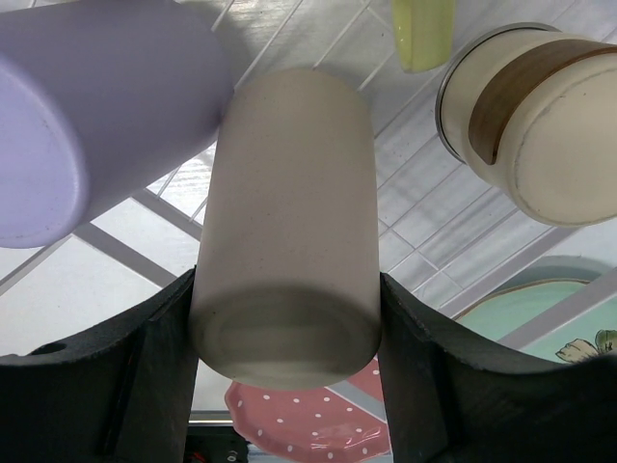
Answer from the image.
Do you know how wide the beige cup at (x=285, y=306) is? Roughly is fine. The true width of the beige cup at (x=285, y=306) is 2 in.
